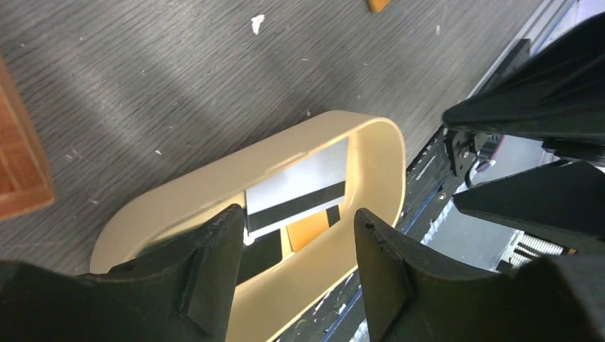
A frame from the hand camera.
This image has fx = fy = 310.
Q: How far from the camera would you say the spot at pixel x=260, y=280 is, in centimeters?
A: 20.5
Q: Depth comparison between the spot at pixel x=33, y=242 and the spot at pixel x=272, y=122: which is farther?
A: spot at pixel x=272, y=122
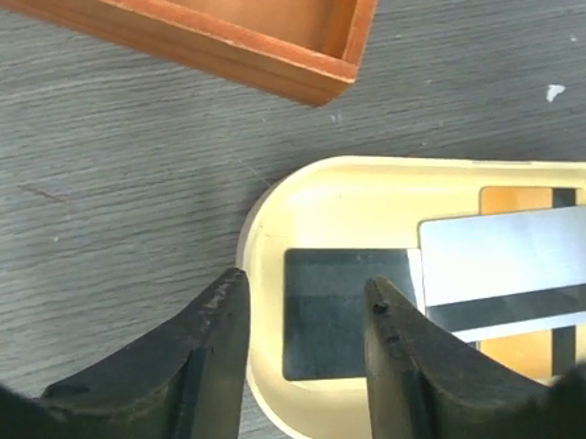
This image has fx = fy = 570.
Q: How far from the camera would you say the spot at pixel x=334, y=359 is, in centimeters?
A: 23.4
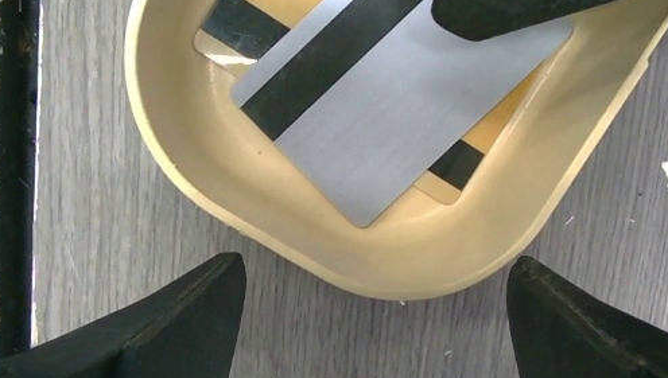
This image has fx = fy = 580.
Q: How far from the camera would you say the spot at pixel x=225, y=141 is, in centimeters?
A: 15.9
